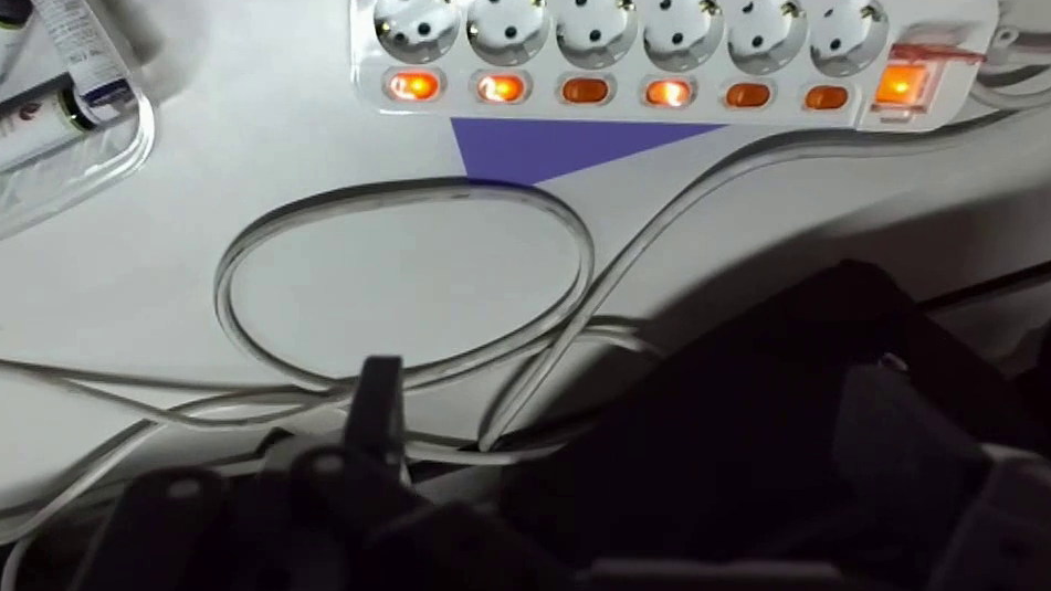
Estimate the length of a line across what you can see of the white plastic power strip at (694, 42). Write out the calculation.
Actual span ~ 30.7 cm
Endpoints: (352, 31), (985, 53)
Apparent span = sqrt((985 - 352)**2 + (53 - 31)**2) = 633 px
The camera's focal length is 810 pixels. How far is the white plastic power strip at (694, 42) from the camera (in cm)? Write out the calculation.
Distance = focal length * actual span / apparent span = 810 * 30.7 / 633 = 39.3 cm
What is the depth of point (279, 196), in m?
0.450
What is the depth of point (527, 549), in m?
0.091
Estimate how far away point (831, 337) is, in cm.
47.5
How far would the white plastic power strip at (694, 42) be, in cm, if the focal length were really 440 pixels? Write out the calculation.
Distance = focal length * actual span / apparent span = 440 * 30.7 / 633 = 21.3 cm
